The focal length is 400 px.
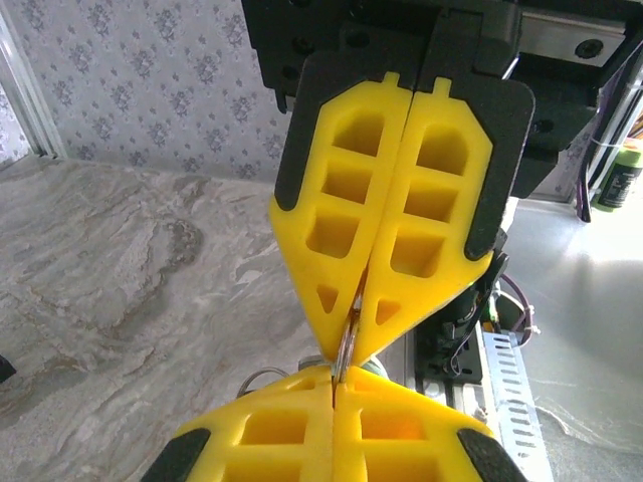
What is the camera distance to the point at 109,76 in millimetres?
707

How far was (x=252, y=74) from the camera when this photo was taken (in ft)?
2.182

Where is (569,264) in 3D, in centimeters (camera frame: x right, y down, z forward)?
(34.9, 3.3, 56.2)

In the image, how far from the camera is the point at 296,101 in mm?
92

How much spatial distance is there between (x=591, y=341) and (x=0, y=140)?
99.6 cm

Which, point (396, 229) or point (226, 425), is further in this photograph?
point (396, 229)

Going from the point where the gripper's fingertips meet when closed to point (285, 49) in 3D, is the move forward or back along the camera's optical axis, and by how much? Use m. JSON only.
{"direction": "forward", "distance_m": 0.023}

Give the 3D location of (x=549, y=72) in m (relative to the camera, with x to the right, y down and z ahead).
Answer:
(0.063, -0.048, 0.111)

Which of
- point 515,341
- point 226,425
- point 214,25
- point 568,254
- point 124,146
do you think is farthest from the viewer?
point 124,146

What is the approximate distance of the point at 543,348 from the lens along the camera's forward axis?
447 millimetres

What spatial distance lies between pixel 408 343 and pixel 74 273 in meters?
0.428

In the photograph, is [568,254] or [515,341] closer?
[515,341]

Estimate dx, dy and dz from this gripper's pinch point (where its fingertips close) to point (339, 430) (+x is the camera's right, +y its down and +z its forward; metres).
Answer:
(0.001, -0.005, -0.029)

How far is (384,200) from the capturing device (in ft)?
0.291

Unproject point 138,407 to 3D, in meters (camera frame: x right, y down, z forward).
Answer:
(-0.180, 0.158, 0.373)

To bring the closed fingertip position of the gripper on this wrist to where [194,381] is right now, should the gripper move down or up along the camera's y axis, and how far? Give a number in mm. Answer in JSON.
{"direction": "down", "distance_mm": 106}

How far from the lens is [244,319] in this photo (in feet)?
1.509

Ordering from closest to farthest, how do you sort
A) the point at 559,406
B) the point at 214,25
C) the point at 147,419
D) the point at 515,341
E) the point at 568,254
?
the point at 147,419 < the point at 559,406 < the point at 515,341 < the point at 568,254 < the point at 214,25

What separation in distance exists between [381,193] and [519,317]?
1.524ft

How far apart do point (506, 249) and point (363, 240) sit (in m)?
0.558

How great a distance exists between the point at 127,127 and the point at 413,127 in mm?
814

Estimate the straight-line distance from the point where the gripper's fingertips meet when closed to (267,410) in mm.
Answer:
26

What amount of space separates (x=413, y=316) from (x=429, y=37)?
67 mm

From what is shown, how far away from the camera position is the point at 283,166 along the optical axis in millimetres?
92

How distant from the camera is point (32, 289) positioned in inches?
18.87

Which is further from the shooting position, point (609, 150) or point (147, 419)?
point (609, 150)

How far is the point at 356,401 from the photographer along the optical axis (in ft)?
0.238
